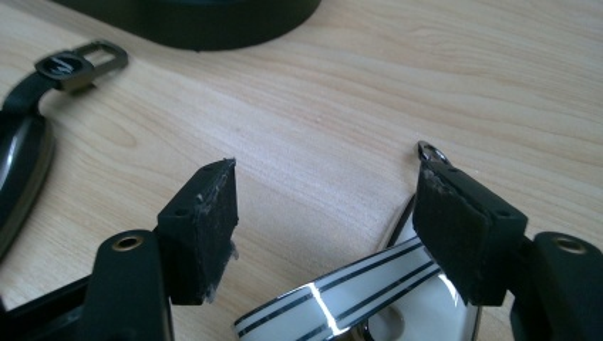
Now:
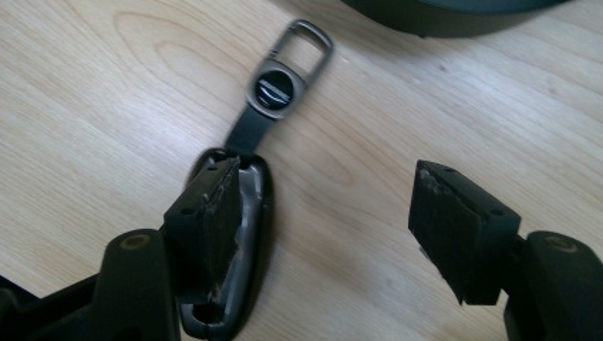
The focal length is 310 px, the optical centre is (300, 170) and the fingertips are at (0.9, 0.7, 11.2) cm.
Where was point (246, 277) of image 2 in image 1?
out of view
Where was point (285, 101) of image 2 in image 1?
[71, 71]
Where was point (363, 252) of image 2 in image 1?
[139, 206]
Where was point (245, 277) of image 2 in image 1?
out of view
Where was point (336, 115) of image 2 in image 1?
[127, 98]
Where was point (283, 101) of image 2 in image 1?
[70, 71]
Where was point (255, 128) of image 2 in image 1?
[37, 86]
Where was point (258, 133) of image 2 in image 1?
[40, 90]
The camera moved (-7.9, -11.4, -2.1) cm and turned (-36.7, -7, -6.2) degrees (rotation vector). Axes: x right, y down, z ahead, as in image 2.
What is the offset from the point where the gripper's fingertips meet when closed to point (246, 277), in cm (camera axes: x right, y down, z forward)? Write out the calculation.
Match in image 1: out of view, so can't triangulate
Depth ~ 13.3 cm
Right of the camera = (x - centre x) * depth / focal length = (246 - 300) * 13.3 / 310 = -2.3 cm
Down from the camera = (y - centre y) * depth / focal length = (277 - 170) * 13.3 / 310 = 4.6 cm
From the fingertips = (right, down, depth) - fingertips = (-2.3, 4.6, 13.3) - (0.9, 0.7, 11.2) = (-3.2, 3.9, 2.1) cm
If I closed now, would that point be between the fingertips? no
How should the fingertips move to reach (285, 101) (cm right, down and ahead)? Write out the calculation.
Match in image 1: (71, 71)
Lens distortion: small
With the camera's turn undone = (71, 71) rotated by (36.7, 7, 6.2) degrees = (37, -272)
Disparity in y = -272 - 101 = -373 px
Pixels from centre = -272 - 170 = -442 px
Depth = (focal length * move down - pixels from centre * move ahead) / disparity = (310 * (-11.4) - (-442) * (-2.1)) / (-373) = (-3534 - 928.2) / (-373) = -4462.2 / (-373) = 12.0 cm
Right of the camera = (x - centre x) * depth / focal length = (285 - 300) * 12.0 / 310 = -0.6 cm
Down from the camera = (y - centre y) * depth / focal length = (101 - 170) * 12.0 / 310 = -2.7 cm
From the fingertips = (right, down, depth) - fingertips = (-0.6, -2.7, 12.0) - (0.9, 0.7, 11.2) = (-1.5, -3.4, 0.8) cm
If I closed now, would that point be between the fingertips? no
